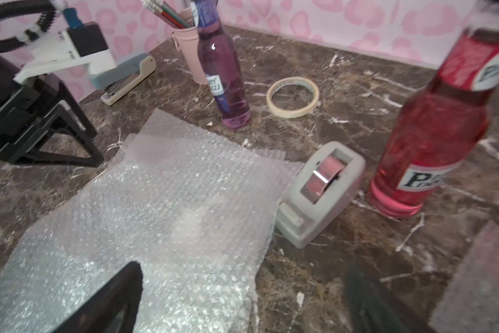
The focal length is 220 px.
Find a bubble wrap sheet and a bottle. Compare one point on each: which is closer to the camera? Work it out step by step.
Bubble wrap sheet: pixel (177, 210), depth: about 31.7 cm
Bottle: pixel (216, 47), depth: about 28.2 cm
Comparison: 28.2 < 31.7
Answer: bottle
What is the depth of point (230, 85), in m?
0.318
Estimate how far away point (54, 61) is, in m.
0.218
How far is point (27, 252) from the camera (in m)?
0.327
